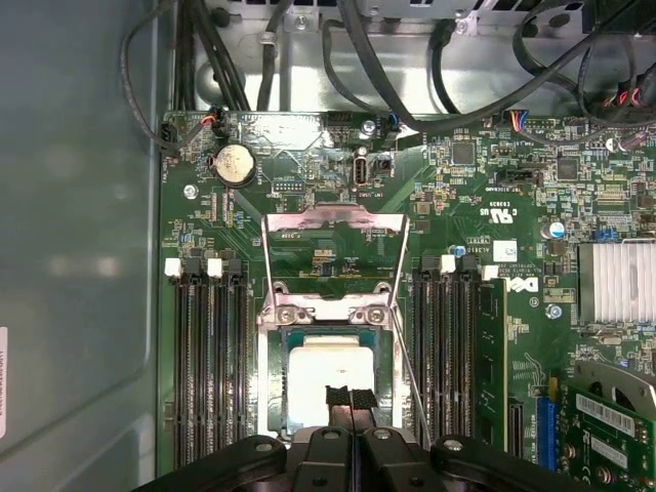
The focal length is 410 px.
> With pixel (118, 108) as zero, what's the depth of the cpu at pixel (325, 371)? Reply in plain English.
It's 3.3 cm farther away.
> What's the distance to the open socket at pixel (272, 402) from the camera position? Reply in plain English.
It's roughly 21.2 cm from the lens.
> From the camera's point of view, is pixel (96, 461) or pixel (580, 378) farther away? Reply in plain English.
Pixel (580, 378) lies farther out.
